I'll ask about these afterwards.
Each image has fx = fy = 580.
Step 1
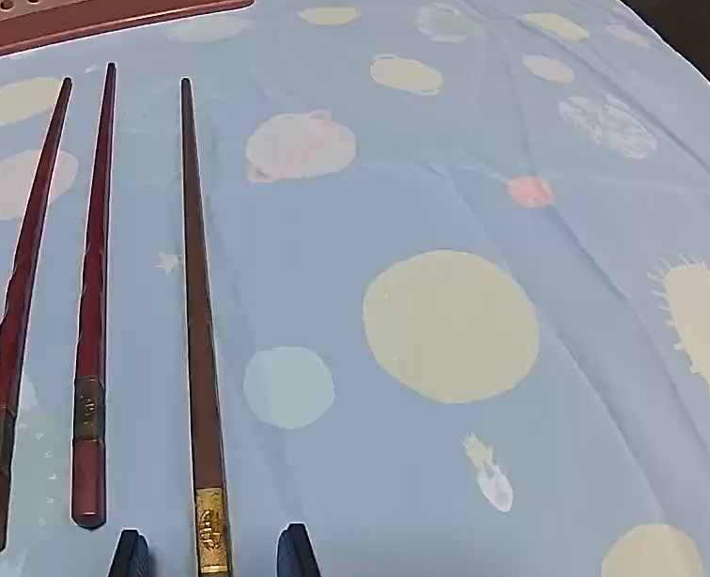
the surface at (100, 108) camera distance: 0.24 m
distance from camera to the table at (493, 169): 0.22 m
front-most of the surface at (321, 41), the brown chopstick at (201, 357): the brown chopstick at (201, 357)
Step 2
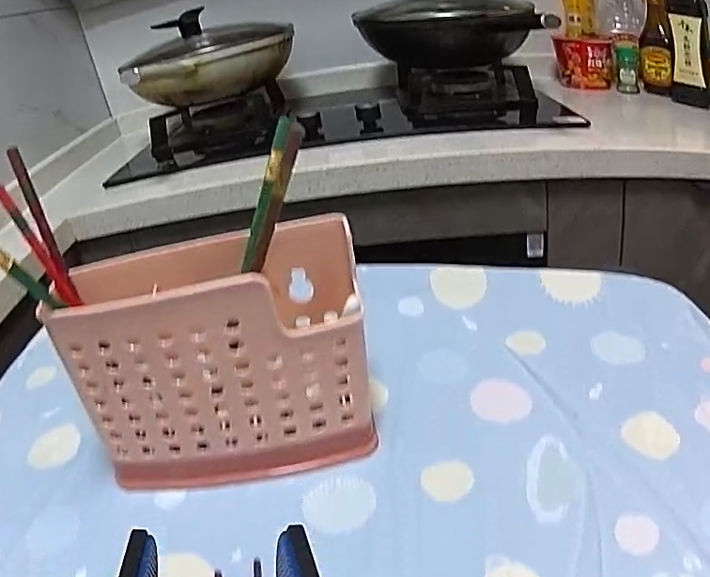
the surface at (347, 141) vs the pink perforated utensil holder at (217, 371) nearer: the pink perforated utensil holder at (217, 371)
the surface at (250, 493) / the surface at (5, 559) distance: 0.18 m
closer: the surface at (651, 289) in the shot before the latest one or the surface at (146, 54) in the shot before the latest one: the surface at (651, 289) in the shot before the latest one
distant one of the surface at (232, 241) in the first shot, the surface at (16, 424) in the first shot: the surface at (232, 241) in the first shot
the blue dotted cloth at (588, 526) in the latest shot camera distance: 0.30 m
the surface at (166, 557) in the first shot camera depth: 0.11 m
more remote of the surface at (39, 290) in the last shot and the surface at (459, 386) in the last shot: the surface at (459, 386) in the last shot
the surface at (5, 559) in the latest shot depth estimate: 0.30 m
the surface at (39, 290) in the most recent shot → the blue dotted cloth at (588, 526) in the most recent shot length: 0.34 m
